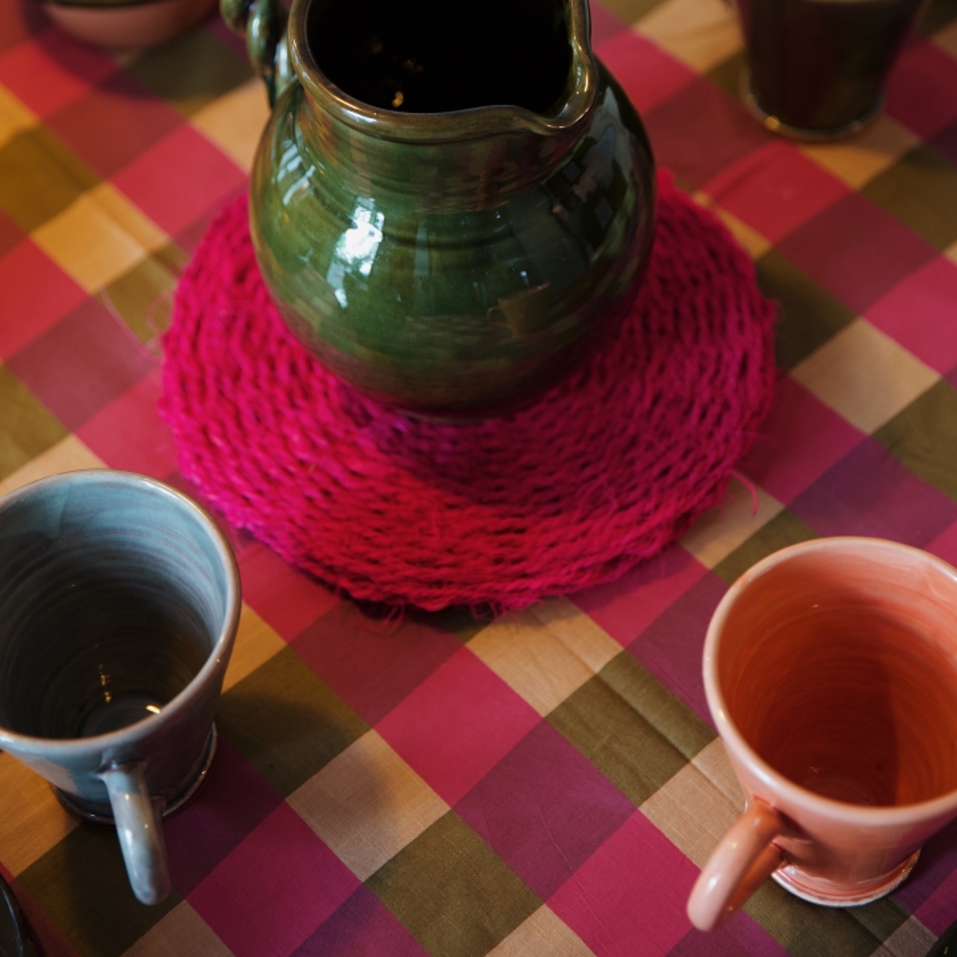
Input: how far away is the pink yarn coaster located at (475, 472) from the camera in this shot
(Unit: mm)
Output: About 828 millimetres from the camera.
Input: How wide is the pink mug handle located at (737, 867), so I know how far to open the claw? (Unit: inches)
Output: I'd put it at 0.8 inches.
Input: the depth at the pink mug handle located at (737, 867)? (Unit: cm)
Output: Roughly 61.5 centimetres.
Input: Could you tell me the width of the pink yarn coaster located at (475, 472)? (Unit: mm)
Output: That'd be about 284 millimetres.
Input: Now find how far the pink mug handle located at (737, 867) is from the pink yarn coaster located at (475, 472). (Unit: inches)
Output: 10.7 inches
